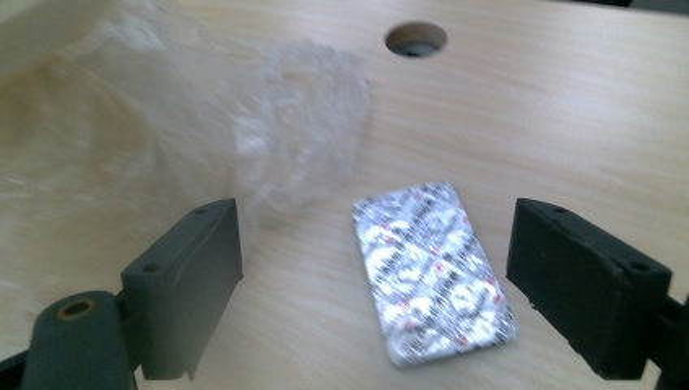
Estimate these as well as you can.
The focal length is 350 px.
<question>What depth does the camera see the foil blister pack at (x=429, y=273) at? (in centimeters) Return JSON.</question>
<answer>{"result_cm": 16.8}</answer>
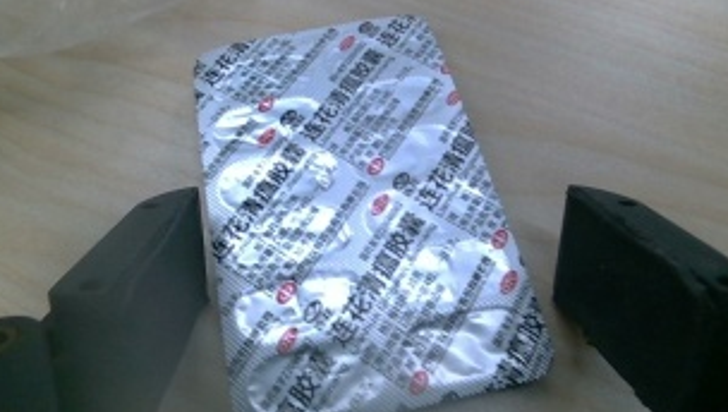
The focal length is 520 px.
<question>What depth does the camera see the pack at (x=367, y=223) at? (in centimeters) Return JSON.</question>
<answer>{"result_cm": 10.2}</answer>
